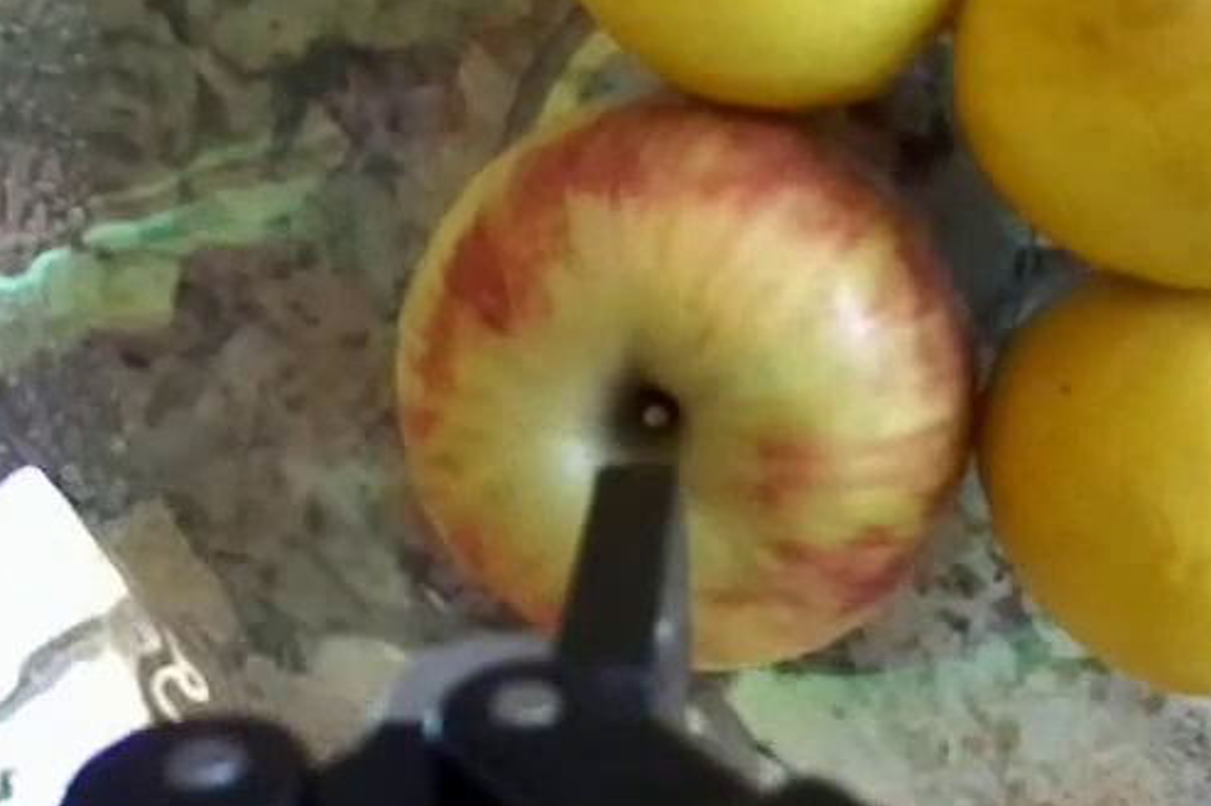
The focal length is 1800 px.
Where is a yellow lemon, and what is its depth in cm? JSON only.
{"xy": [1199, 456], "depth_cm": 22.5}
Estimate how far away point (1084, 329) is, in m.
0.239
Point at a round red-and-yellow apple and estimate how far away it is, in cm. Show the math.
Pixel: (677, 305)
Endpoints: (406, 307), (967, 449)
Apparent span = √((967 − 406)² + (449 − 307)²) = 579 px
Actual span ≈ 7.8 cm
Depth = focal length × actual span ÷ apparent span = 1800 × 7.8 ÷ 579 = 24.2 cm
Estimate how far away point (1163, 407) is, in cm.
22.8
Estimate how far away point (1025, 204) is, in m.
0.233
